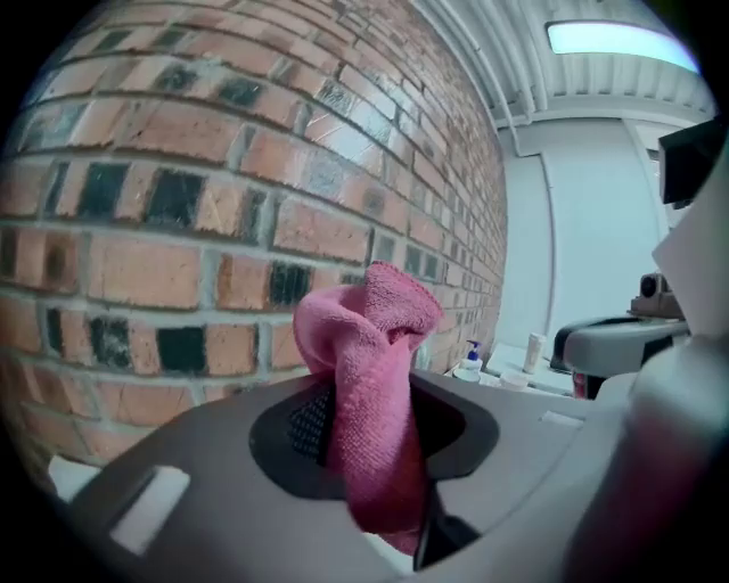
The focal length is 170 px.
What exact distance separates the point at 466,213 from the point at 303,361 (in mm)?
544

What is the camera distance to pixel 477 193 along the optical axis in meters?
0.513

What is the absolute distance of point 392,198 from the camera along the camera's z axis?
237 mm

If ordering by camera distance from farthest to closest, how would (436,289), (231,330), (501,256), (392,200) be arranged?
(501,256) → (436,289) → (392,200) → (231,330)

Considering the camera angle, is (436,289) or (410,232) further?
(436,289)

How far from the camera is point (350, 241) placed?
201 mm

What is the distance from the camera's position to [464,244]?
44.8 cm

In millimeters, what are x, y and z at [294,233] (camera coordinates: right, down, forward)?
(-70, -53, 157)

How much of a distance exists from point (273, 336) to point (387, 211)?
0.216 meters

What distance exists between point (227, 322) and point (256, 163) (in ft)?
0.481

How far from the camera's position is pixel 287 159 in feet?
0.450

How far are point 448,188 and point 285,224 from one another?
15.06 inches

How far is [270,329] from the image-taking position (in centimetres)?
15.4

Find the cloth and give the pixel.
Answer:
(370, 387)

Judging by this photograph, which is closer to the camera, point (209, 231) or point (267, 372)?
point (209, 231)

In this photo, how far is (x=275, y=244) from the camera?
14.7 centimetres

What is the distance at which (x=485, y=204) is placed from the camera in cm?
59.5

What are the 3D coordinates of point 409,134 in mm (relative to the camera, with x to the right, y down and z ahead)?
(77, -276, 243)
